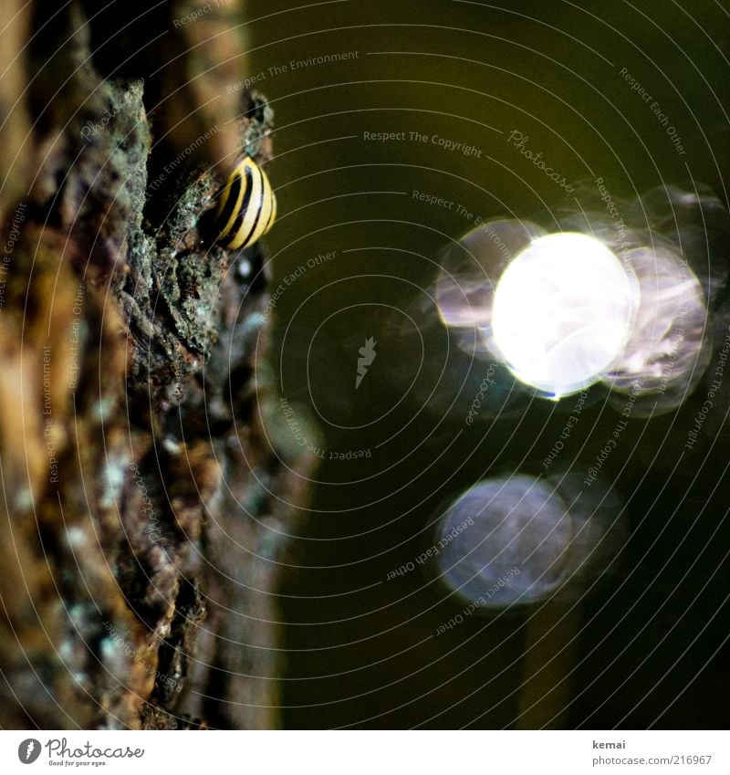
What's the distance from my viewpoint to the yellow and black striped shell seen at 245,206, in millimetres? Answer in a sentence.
The depth of the yellow and black striped shell seen at 245,206 is 191 millimetres.
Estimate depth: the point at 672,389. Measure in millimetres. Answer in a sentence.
From the viewpoint of this photo, the point at 672,389 is 206 millimetres away.
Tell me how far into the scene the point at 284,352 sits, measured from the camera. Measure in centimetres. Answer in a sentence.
The distance between the lens and the point at 284,352 is 19.9 centimetres.
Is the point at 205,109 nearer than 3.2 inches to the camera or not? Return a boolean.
False
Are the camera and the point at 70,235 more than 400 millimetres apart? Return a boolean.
False
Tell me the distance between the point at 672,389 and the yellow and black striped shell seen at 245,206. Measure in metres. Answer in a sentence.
Taking depth into account, the point at 672,389 and the yellow and black striped shell seen at 245,206 are 0.101 metres apart.
